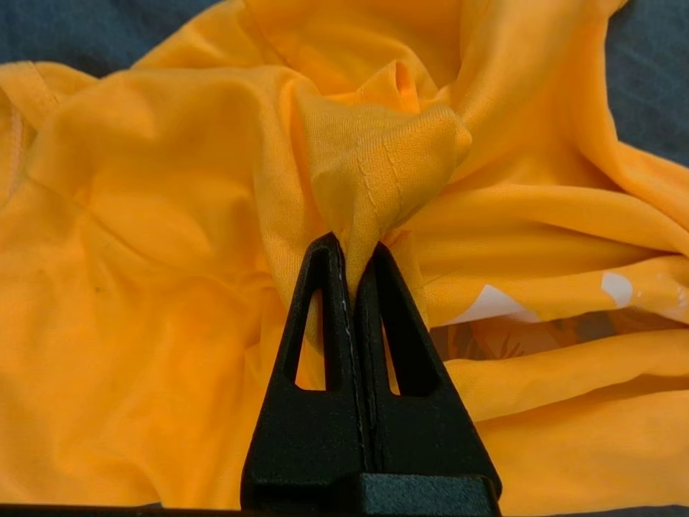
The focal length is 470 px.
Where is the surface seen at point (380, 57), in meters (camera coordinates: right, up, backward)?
(0.013, 0.075, -0.177)

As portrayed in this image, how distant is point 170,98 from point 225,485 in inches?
5.22

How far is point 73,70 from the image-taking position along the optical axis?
16.8 cm

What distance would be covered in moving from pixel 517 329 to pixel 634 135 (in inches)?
4.12

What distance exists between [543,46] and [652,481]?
6.13 inches

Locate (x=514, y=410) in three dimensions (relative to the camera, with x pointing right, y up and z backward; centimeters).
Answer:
(5.7, -5.2, -16.2)

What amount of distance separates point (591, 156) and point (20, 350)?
0.21 meters

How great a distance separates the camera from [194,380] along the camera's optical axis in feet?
0.54

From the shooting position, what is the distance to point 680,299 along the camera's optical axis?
170 mm

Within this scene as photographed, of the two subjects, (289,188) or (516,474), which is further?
(516,474)

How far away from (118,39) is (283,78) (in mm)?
80

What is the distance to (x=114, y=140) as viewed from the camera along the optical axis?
0.494ft

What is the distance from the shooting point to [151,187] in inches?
6.21

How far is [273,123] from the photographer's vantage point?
5.40 inches

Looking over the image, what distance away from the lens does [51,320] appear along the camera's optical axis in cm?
15.7

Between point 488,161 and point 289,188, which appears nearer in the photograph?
point 289,188

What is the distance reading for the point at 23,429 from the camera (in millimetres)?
147

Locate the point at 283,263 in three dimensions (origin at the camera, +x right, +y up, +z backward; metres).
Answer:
(-0.017, -0.001, -0.131)

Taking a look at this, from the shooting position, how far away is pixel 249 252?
0.518 ft

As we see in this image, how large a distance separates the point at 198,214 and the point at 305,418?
3.91 inches
